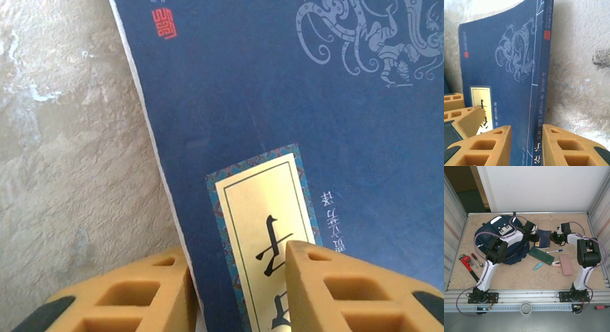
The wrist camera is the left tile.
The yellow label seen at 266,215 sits 0.018 m from the gripper's fingertips.
